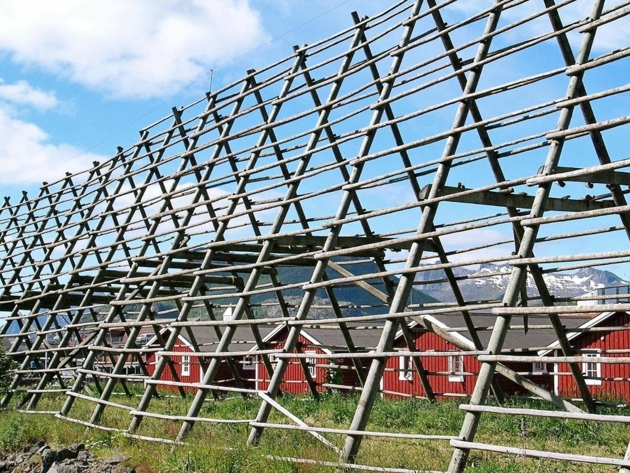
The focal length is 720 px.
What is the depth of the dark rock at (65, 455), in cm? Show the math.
Opposite edges: (53, 459), (77, 452)
Physical size ≈ 34.1 cm
Size in pixels = √((77 - 53)² + (459 - 452)²) = 25 px
Depth = focal length · physical size / size in pixels = 720 · 34.1 / 25 = 982.1 cm
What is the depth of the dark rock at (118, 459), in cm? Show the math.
Opposite edges: (106, 462), (127, 456)
Physical size ≈ 27.7 cm
Size in pixels = √((127 - 106)² + (462 - 456)²) = 22 px
Depth = focal length · physical size / size in pixels = 720 · 27.7 / 22 = 906.5 cm
